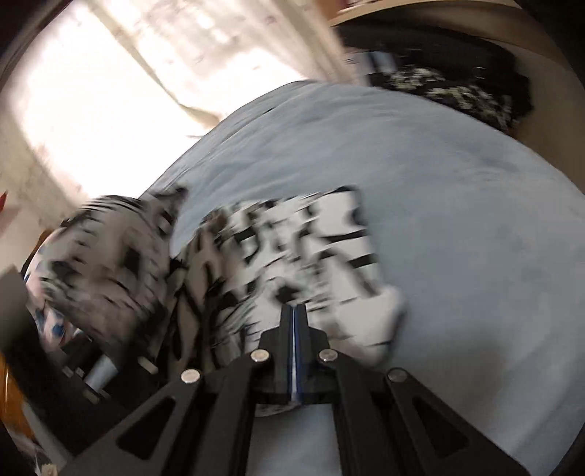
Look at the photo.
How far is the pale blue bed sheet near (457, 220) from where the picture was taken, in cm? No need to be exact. 18 centimetres.
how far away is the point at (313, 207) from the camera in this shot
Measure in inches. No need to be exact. 11 inches.
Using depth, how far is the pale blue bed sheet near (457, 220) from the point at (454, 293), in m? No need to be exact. 0.08 metres.
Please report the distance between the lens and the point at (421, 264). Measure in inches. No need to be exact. 7 inches.
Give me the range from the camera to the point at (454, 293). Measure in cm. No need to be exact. 15 centimetres.
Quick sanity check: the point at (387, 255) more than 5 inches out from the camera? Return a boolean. True
